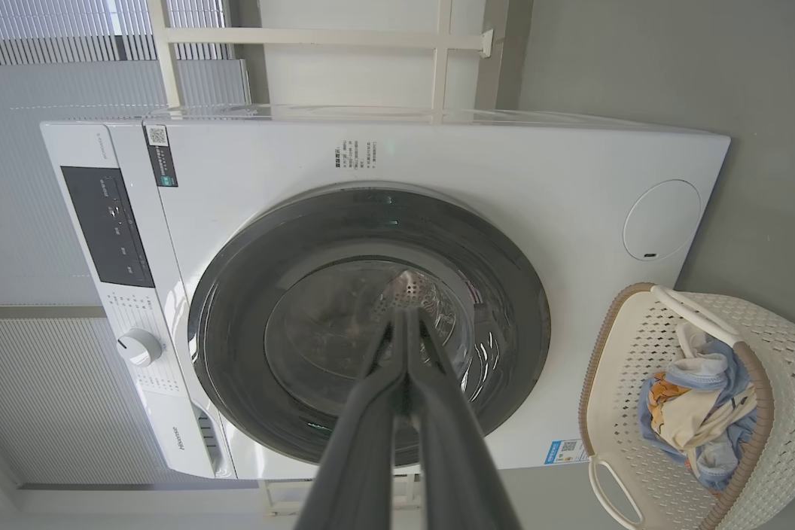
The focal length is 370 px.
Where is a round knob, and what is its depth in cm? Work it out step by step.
Position in the image: (139, 346)
Endpoints: (125, 334), (152, 361)
Apparent span = sqrt((152 - 125)**2 + (361 - 334)**2) = 38 px
Real span ~ 5.0 cm
Distance = focal length * real span / apparent span = 370 * 5.0 / 38 = 48.7 cm
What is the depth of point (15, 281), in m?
1.40
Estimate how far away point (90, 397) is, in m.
1.58
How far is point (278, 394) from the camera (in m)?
0.54
